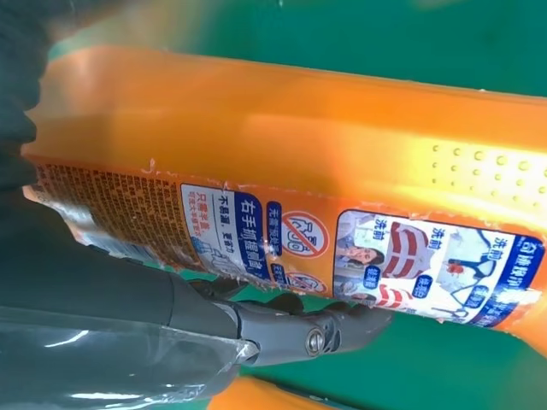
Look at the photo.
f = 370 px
* **distance from camera to pixel 509,389:** 195 millimetres.
* **pixel 425,386 distance from lens:** 213 millimetres.
* **pixel 435,392 depth estimate:** 211 millimetres.
* **pixel 446,393 distance from lens:** 209 millimetres.
* **pixel 458,371 depth:** 204 millimetres.
